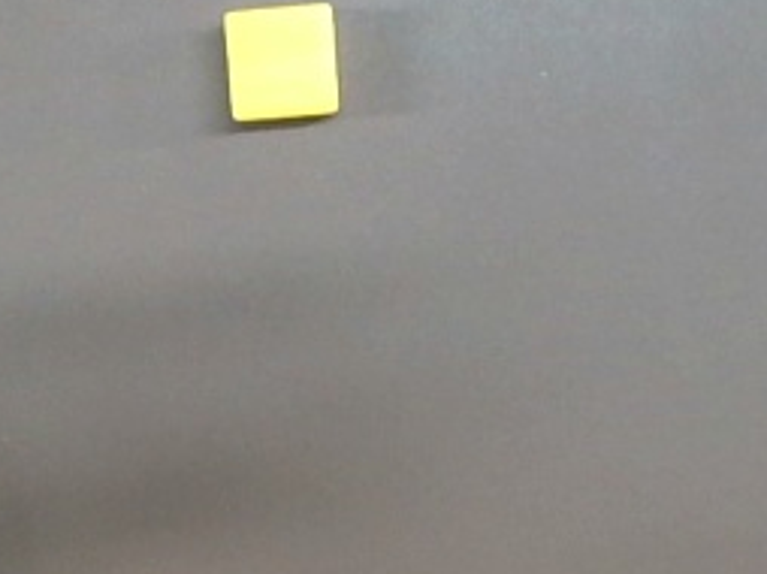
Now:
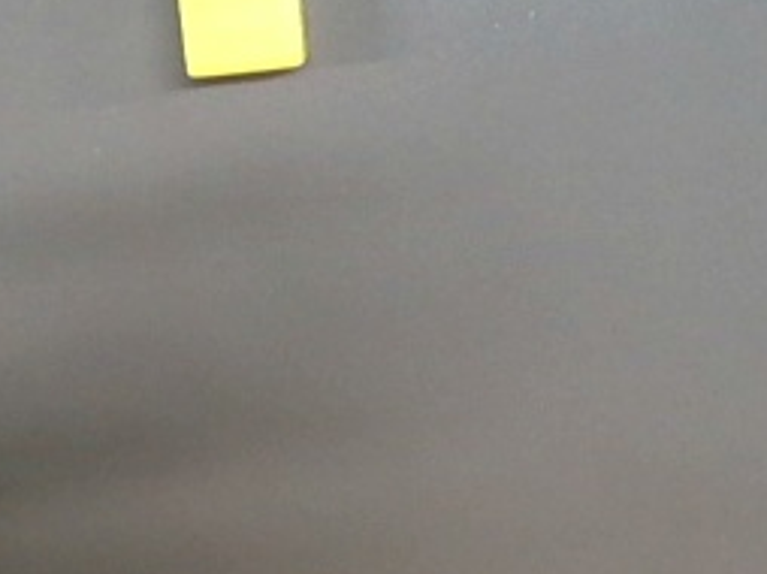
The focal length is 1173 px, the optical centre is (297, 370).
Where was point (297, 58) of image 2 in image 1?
[331, 107]
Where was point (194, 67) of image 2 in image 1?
[239, 112]
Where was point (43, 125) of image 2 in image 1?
[96, 163]
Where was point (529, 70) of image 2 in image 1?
[542, 125]
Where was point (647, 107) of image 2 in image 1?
[649, 160]
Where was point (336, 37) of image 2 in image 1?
[366, 90]
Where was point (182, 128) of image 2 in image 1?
[224, 169]
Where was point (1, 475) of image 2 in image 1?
[41, 489]
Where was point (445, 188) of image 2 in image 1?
[463, 230]
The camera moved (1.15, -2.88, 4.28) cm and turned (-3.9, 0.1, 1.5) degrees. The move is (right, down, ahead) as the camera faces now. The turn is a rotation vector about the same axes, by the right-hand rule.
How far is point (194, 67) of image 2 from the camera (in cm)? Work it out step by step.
Match in image 1: (239, 112)
Lens distortion: small
With the camera's turn undone = (239, 112) rotated by (3.9, -0.1, -1.5) degrees = (228, 29)
Parallax in y = 29 − 67 = -38 px
Pixels from centre = 29 − 370 = -341 px
Depth = (focal length × move down − pixels from centre × move ahead) ÷ parallax = (1173 × (-2.88) − (-341) × 4.28) ÷ (-38) = (-3378.24 − (-1459.48)) ÷ (-38) = -1918.76 ÷ (-38) = 50.5 cm
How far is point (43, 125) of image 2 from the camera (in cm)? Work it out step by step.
Match in image 1: (96, 163)
Lens distortion: small
With the camera's turn undone = (96, 163) rotated by (3.9, -0.1, -1.5) degrees = (85, 85)
Parallax in x = 85 − 43 = 42 px
Pixels from centre = 85 − 297 = -212 px
Depth = (focal length × move right − pixels from centre × move ahead) ÷ parallax = (1173 × 1.15 − (-212) × 4.28) ÷ 42 = (1348.95 − (-907.36)) ÷ 42 = 2256.31 ÷ 42 = 53.7 cm
